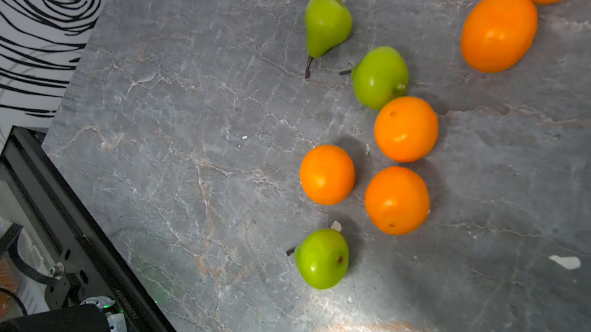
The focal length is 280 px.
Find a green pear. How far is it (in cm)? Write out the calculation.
Position in the image: (328, 17)
Edges: (307, 35), (349, 35)
Apparent size = 349 - 307 = 42 px
Physical size ≈ 2.6 cm
Distance from the camera = focal length × physical size / apparent size = 280 × 2.6 / 42 = 17.3 cm
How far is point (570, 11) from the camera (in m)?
0.14
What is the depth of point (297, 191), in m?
0.19
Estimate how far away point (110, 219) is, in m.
0.27
